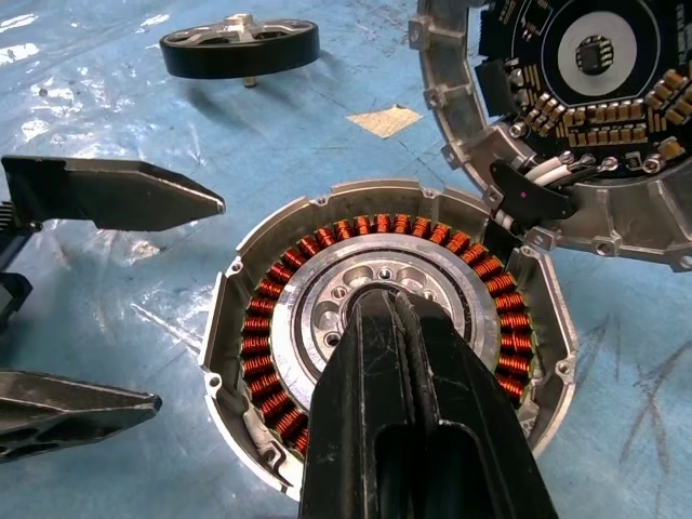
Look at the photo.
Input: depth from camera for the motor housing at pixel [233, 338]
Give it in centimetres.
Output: around 11.9 cm
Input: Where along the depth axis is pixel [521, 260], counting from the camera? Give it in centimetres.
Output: around 11.8 cm
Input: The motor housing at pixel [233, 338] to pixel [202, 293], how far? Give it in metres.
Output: around 0.043 m
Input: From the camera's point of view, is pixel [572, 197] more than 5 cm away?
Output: yep
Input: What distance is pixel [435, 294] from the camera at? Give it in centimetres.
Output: around 11.5 cm
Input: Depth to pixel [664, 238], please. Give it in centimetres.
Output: around 8.8 cm
